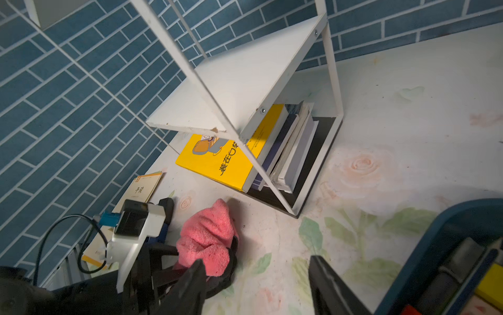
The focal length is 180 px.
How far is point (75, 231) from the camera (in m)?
0.58
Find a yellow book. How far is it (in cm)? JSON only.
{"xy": [212, 156], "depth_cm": 31.6}
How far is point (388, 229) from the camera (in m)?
0.22
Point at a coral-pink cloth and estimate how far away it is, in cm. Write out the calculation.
Position in the image: (208, 231)
Edges: (182, 225), (231, 243)
Size in pixels = √((231 - 182)² + (243 - 225)²) = 52 px
Actual size ≈ 8.4 cm
Depth = focal length × actual size / size in pixels = 180 × 8.4 / 52 = 29.1 cm
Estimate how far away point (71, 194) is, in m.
0.56
